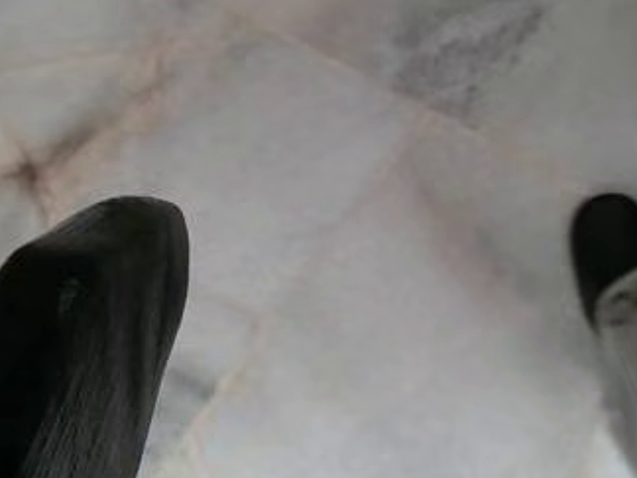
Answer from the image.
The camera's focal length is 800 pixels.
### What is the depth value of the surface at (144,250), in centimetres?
8.6 cm

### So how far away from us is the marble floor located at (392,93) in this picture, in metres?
0.673 m

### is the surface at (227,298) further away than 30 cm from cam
yep

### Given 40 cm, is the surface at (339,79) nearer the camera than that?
nope

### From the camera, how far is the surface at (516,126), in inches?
25.6 in

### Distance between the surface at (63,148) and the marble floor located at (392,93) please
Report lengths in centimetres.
31.3 cm

